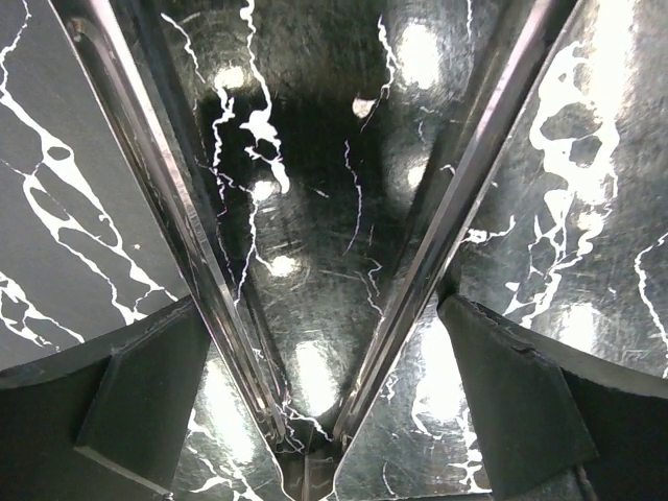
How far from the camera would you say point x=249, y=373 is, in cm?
17.1

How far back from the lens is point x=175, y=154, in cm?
12.7

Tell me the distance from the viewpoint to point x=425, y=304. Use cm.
15.1

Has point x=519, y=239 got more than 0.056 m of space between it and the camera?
yes

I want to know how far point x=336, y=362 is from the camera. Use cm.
16.7

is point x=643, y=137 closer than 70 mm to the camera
no

